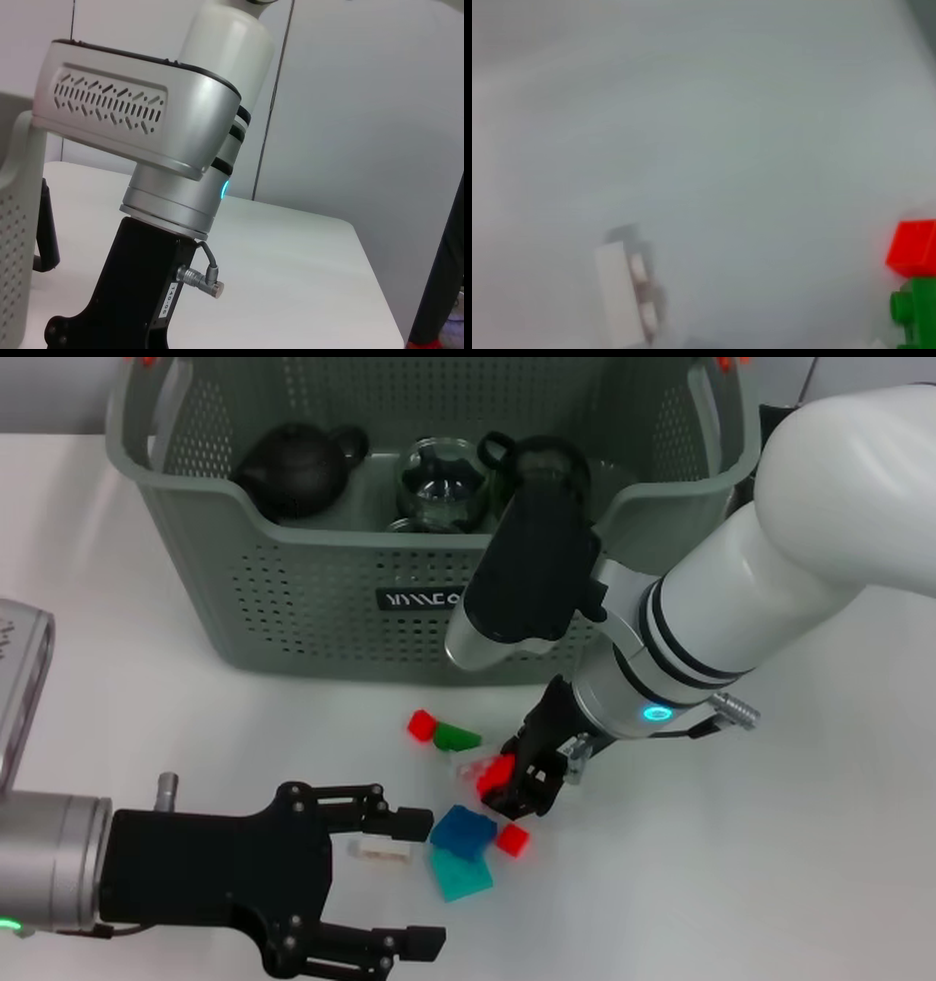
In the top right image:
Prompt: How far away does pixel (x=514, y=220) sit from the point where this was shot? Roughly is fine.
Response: 22 cm

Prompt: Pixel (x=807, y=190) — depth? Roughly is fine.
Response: 22 cm

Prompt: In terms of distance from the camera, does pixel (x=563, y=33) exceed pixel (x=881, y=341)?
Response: Yes

